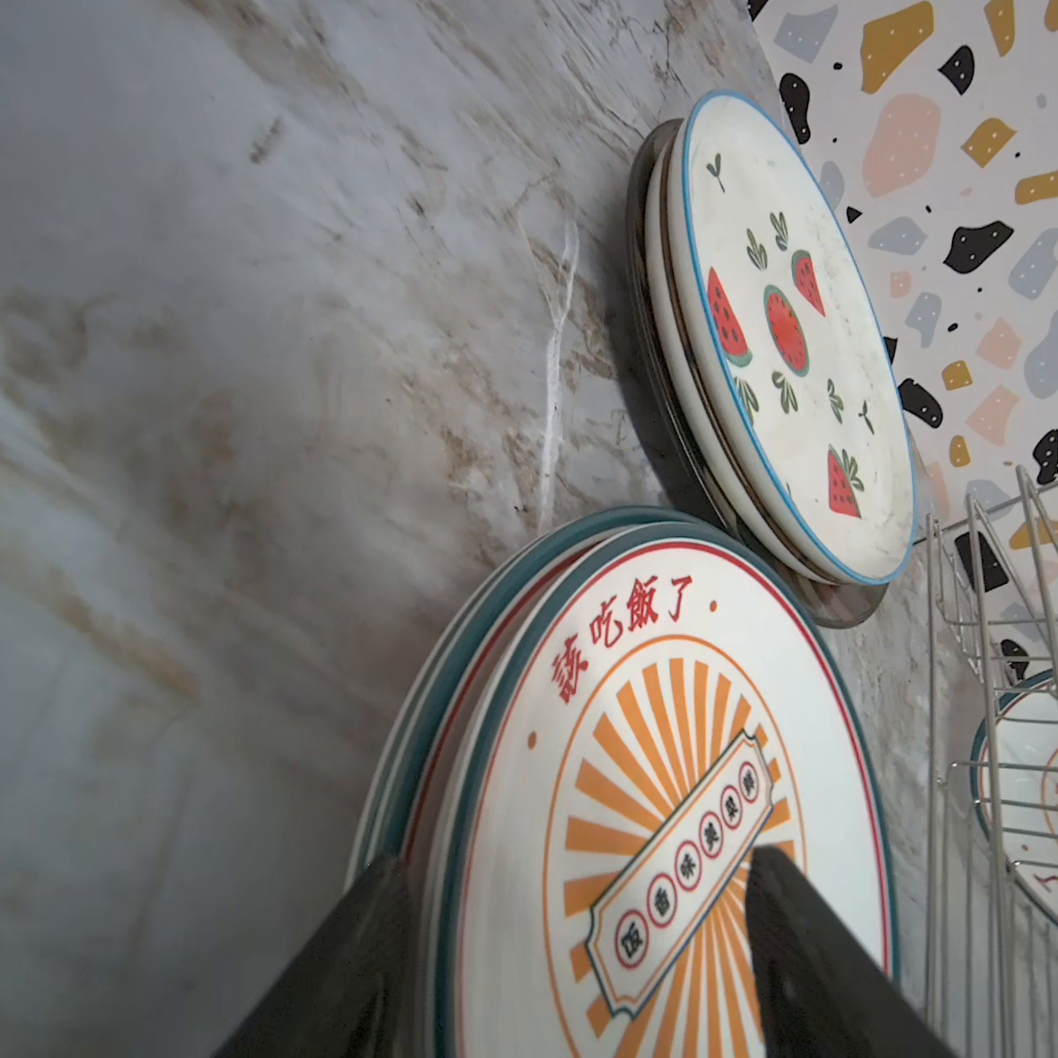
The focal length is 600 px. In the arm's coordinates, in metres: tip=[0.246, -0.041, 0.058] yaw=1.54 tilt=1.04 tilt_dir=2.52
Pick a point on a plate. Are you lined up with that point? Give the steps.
Plate: pixel (780, 322)
Spot straight below the gripper: (487, 881)
Error right in the image: about 0.152 m
Error up in the image: about 0.196 m
Image right, in the arm's axes = (cos(yaw), sin(yaw)) = (cos(1.54), sin(1.54)) = (0.031, 1.000)
Image up, in the arm's axes = (-sin(yaw), cos(yaw)) = (-1.000, 0.031)
Move = error right * image right + error up * image up = 0.152 * (0.031, 1.000) + 0.196 * (-1.000, 0.031) = (-0.191, 0.158) m
New position = tip + move = (0.246, -0.041) + (-0.191, 0.158) = (0.055, 0.117) m
Distance to move = sqrt((-0.191)^2 + 0.158^2) = 0.248 m
Lined up (within 0.02 m)? 0.248 >= 0.02, so no
